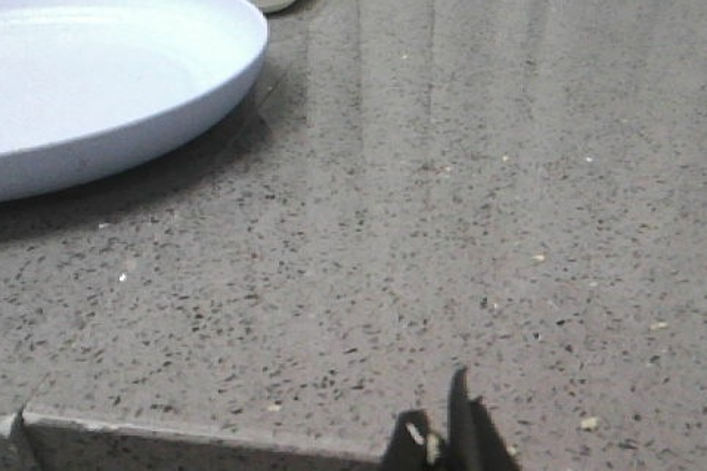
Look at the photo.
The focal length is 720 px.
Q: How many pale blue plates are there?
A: There is one pale blue plate.
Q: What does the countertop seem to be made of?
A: Speckled stone or terrazzo
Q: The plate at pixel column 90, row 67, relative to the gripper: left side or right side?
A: left
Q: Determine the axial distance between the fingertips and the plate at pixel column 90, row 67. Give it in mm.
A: 269 mm
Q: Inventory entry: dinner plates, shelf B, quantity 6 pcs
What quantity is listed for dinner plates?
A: 6 pcs
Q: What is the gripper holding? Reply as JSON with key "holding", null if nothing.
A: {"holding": null}
